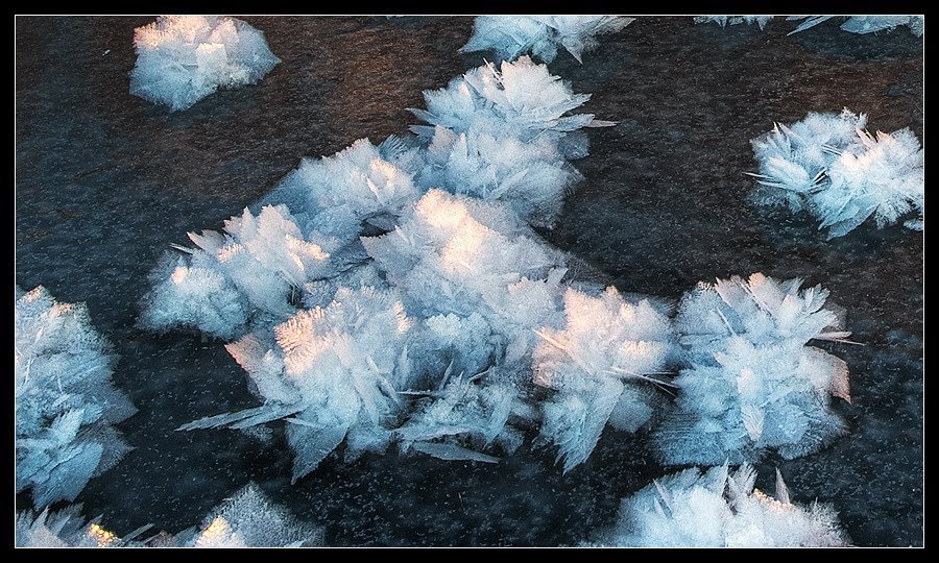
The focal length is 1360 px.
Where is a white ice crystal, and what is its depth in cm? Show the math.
Location: (722, 514)
Opposite edges: (620, 510), (837, 518)
Size in the image = √((837 - 620)² + (518 - 510)²) = 217 px
True size ≈ 5.5 cm
Depth = focal length × true size / size in the image = 1360 × 5.5 / 217 = 34.5 cm
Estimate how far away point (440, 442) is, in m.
0.370
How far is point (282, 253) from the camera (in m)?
0.418
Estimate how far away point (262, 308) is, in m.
0.413
